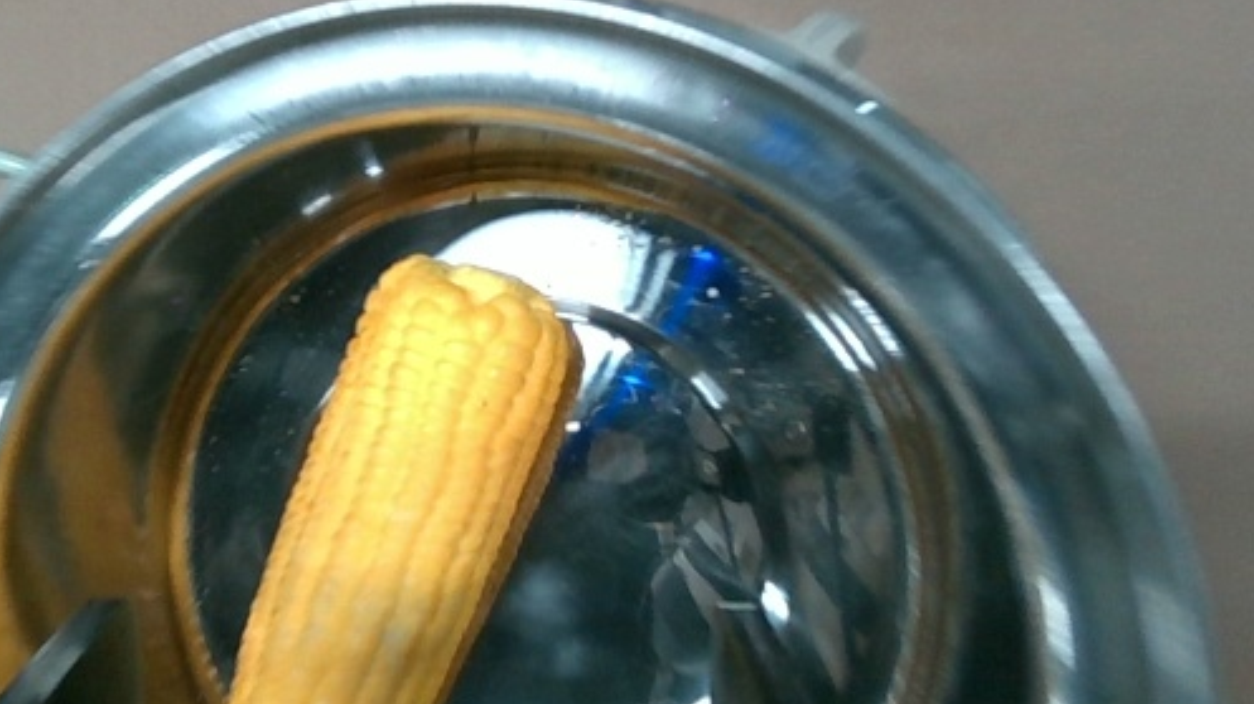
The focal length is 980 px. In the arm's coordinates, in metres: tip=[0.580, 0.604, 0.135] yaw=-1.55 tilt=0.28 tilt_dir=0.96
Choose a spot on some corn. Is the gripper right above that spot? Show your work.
Corn: at (407, 526)
Spot straight below the gripper: (477, 581)
Error right in the picture: about -0.012 m
Error up in the picture: about 0.012 m
Picture right, in the arm's axes = (cos(yaw), sin(yaw)) = (cos(-1.55), sin(-1.55)) = (0.021, -1.000)
Picture up, in the arm's axes = (-sin(yaw), cos(yaw)) = (1.000, 0.021)
Move = error right * picture right + error up * picture up = -0.012 * (0.021, -1.000) + 0.012 * (1.000, 0.021) = (0.012, 0.012) m
Goal = tip + move = (0.580, 0.604) + (0.012, 0.012) = (0.592, 0.616) m
Length of the move = sqrt(0.012^2 + 0.012^2) = 0.017 m
Lined up (within 0.02 m)? 0.017 < 0.02, so yes
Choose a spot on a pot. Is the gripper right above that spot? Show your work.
Pot: at (518, 29)
Spot straight below the gripper: (477, 581)
Error right in the picture: about 0.016 m
Error up in the picture: about 0.102 m
Picture right, in the arm's axes = (cos(yaw), sin(yaw)) = (cos(-1.55), sin(-1.55)) = (0.021, -1.000)
Picture up, in the arm's axes = (-sin(yaw), cos(yaw)) = (1.000, 0.021)
Move = error right * picture right + error up * picture up = 0.016 * (0.021, -1.000) + 0.102 * (1.000, 0.021) = (0.102, -0.014) m
Goal = tip + move = (0.580, 0.604) + (0.102, -0.014) = (0.682, 0.590) m
Length of the move = sqrt(0.102^2 + (-0.014)^2) = 0.103 m
Lined up (within 0.02 m)? 0.103 >= 0.02, so no
